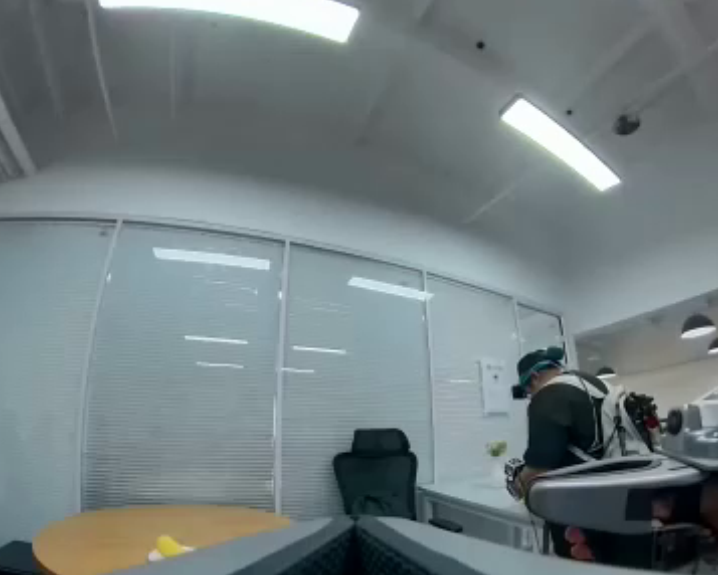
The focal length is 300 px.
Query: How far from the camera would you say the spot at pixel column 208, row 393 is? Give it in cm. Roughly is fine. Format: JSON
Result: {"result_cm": 144}
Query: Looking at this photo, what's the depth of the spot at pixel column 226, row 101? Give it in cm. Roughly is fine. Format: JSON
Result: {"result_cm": 235}
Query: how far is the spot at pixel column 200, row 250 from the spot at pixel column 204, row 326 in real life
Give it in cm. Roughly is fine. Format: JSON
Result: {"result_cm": 49}
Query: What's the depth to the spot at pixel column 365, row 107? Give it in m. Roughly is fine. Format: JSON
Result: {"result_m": 2.54}
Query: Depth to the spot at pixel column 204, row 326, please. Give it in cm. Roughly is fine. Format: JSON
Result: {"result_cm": 159}
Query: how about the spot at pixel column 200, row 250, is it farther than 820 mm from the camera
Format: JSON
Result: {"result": true}
